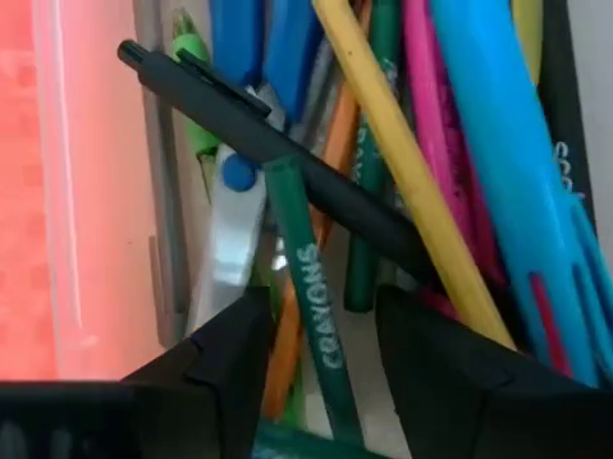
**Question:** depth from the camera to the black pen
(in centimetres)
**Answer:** 9.7 centimeters from the camera.

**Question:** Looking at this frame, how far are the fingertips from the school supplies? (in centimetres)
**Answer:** 4.2 centimeters away.

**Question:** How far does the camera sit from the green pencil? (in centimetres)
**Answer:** Maybe 9.4 centimeters.

